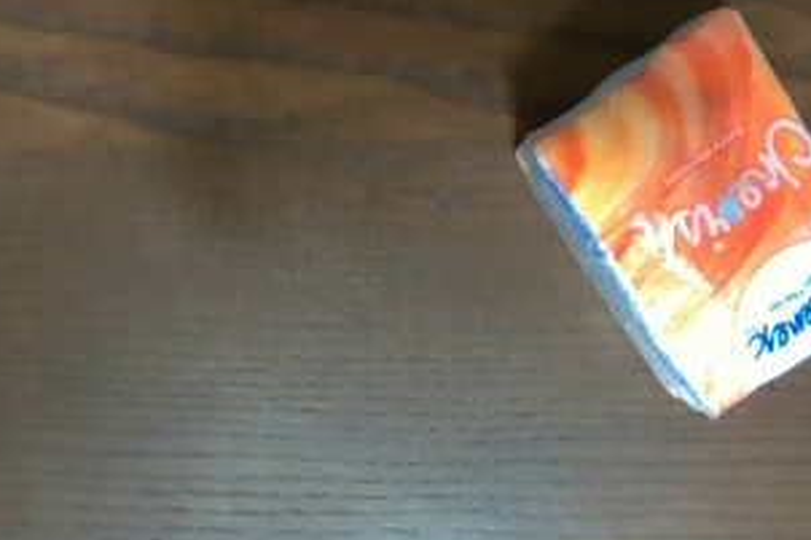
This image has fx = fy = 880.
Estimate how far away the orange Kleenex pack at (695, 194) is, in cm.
18.7
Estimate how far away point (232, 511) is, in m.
0.22
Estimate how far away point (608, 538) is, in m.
0.22
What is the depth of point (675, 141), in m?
0.18
